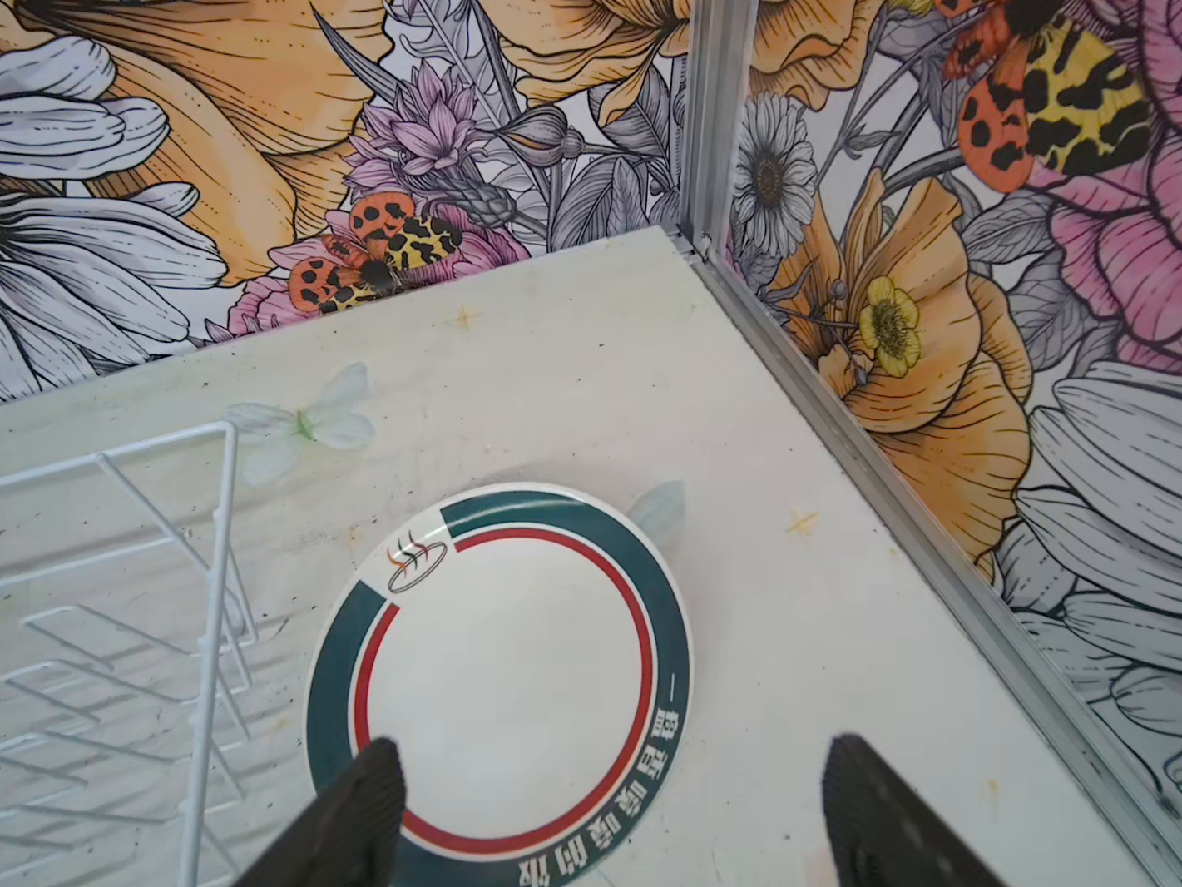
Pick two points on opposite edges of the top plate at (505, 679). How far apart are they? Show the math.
True size ≈ 17.9 cm
Opposite edges: (385, 540), (622, 841)
Apparent size = √((622 − 385)² + (841 − 540)²) = 383 px
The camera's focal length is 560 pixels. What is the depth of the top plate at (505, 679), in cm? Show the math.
Depth = focal length × true size / apparent size = 560 × 17.9 / 383 = 26.2 cm
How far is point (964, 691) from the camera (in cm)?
28.5
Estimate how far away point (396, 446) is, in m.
0.391
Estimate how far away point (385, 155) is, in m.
0.433
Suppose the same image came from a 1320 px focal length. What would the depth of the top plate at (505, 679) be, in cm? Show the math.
Depth = focal length × true size / apparent size = 1320 × 17.9 / 383 = 61.7 cm
